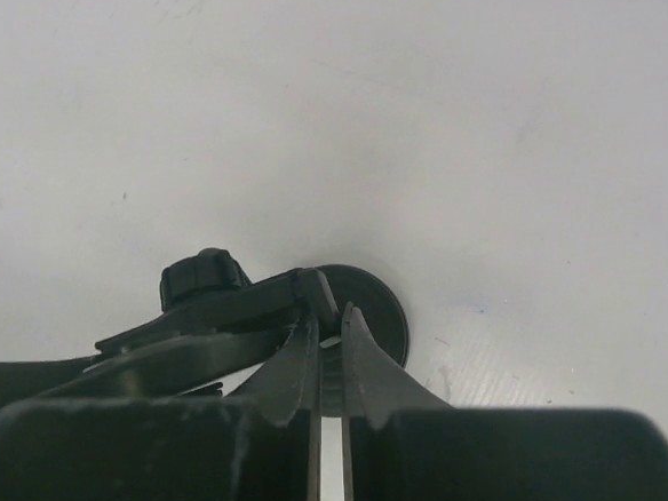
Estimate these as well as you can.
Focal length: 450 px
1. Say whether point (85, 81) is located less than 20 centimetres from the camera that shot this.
no
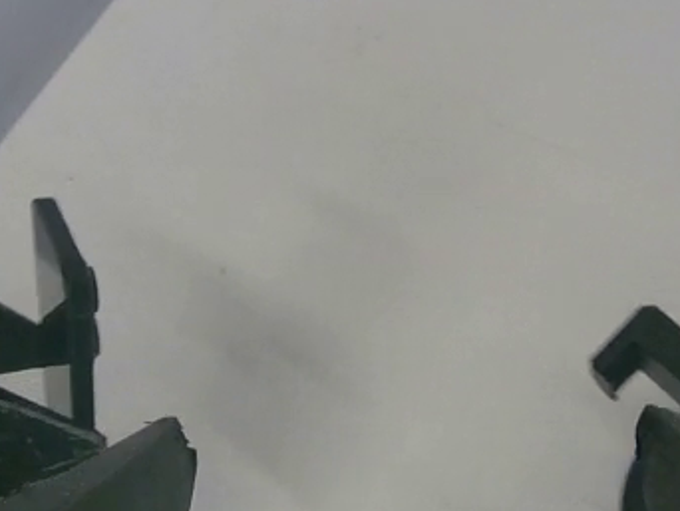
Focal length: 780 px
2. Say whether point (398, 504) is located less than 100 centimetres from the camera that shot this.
yes
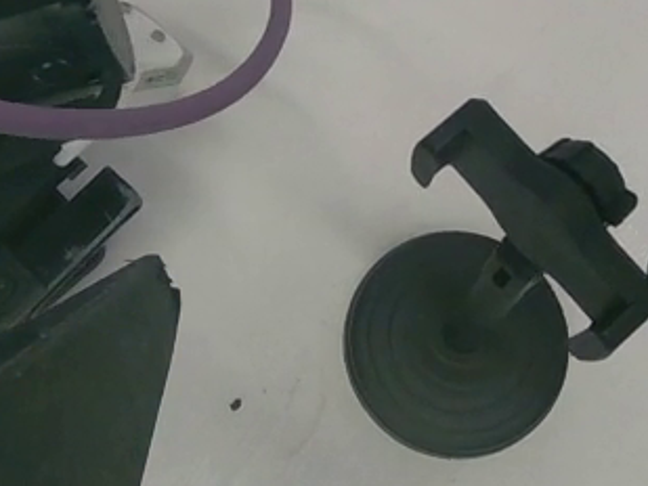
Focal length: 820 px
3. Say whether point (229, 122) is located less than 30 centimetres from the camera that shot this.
no
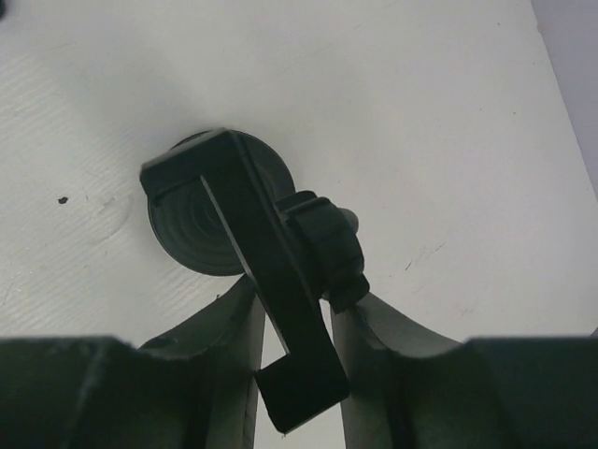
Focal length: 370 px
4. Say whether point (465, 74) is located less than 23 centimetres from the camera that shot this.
no
